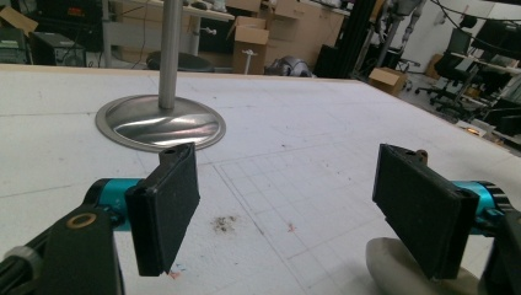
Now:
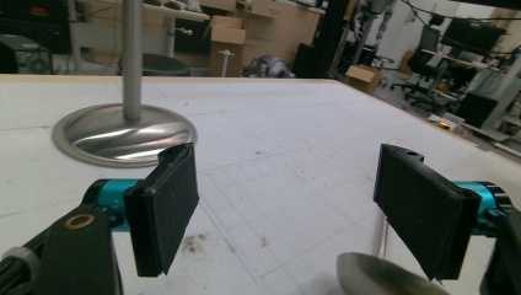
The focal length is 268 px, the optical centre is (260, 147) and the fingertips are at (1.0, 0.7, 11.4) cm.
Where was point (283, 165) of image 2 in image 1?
[308, 158]
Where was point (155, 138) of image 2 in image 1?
[187, 127]
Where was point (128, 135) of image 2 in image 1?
[163, 123]
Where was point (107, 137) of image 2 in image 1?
[144, 124]
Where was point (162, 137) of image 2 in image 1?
[194, 126]
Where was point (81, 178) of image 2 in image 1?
[122, 160]
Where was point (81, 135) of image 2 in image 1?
[121, 122]
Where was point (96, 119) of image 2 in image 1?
[134, 108]
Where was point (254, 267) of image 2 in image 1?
[282, 249]
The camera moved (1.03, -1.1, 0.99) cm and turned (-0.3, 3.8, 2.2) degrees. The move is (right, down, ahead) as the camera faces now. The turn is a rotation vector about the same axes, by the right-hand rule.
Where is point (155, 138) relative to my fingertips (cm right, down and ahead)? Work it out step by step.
Same point in image 1: (187, 127)
Lens distortion: small
Corrected for the turn = (187, 127) rotated by (0.3, -3.8, -2.2) degrees = (167, 128)
Shift in x = 167 − 155 = 12 px
Pixels from centre = 167 − 260 = -93 px
Depth = (focal length × move right − pixels from centre × move ahead) ÷ shift = (268 × 1.03 − (-93) × 0.99) ÷ 12 = (276.04 − (-92.07)) ÷ 12 = 368.11 ÷ 12 = 30.7 cm
Right of the camera = (x − centre x) × depth ÷ focal length = (155 − 260) × 30.7 ÷ 268 = -12.0 cm
Down from the camera = (y − centre y) × depth ÷ focal length = (138 − 147) × 30.7 ÷ 268 = -1.0 cm
From the fingertips = (right, down, depth) − fingertips = (-12.0, -1.0, 30.7) − (1.0, 0.7, 11.4) = (-13.0, -1.7, 19.3) cm
If I closed now, would that point be between the fingertips? no
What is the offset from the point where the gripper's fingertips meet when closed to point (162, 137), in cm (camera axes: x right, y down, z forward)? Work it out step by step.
Same point in image 1: (194, 126)
Lens distortion: small
Corrected for the turn = (194, 126) rotated by (0.3, -3.8, -2.2) degrees = (174, 127)
Shift in x = 174 − 162 = 12 px
Pixels from centre = 174 − 260 = -86 px
Depth = (focal length × move right − pixels from centre × move ahead) ÷ shift = (268 × 1.03 − (-86) × 0.99) ÷ 12 = (276.04 − (-85.14)) ÷ 12 = 361.18 ÷ 12 = 30.1 cm
Right of the camera = (x − centre x) × depth ÷ focal length = (162 − 260) × 30.1 ÷ 268 = -11.0 cm
Down from the camera = (y − centre y) × depth ÷ focal length = (137 − 147) × 30.1 ÷ 268 = -1.1 cm
From the fingertips = (right, down, depth) − fingertips = (-11.0, -1.1, 30.1) − (1.0, 0.7, 11.4) = (-12.0, -1.8, 18.7) cm
If I closed now, would that point be between the fingertips? no
